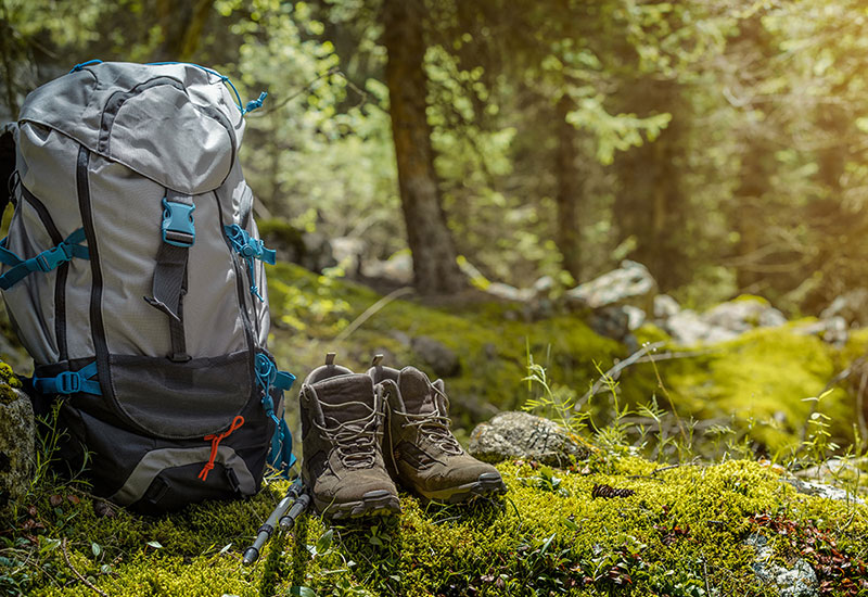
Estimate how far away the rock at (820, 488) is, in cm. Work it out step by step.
Opposite edges: (791, 484), (863, 499)
Physical size ≈ 27.0 cm
Size in pixels = sqrt((863 - 791)^2 + (499 - 484)^2) = 74 px
Focal length ≈ 620 px
Depth = focal length * physical size / size in pixels = 620 * 27.0 / 74 = 226.2 cm
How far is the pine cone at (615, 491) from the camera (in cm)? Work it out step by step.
Opposite edges: (591, 491), (635, 492)
Physical size ≈ 15.6 cm
Size in pixels = sqrt((635 - 591)^2 + (492 - 491)^2) = 44 px
Depth = focal length * physical size / size in pixels = 620 * 15.6 / 44 = 219.8 cm
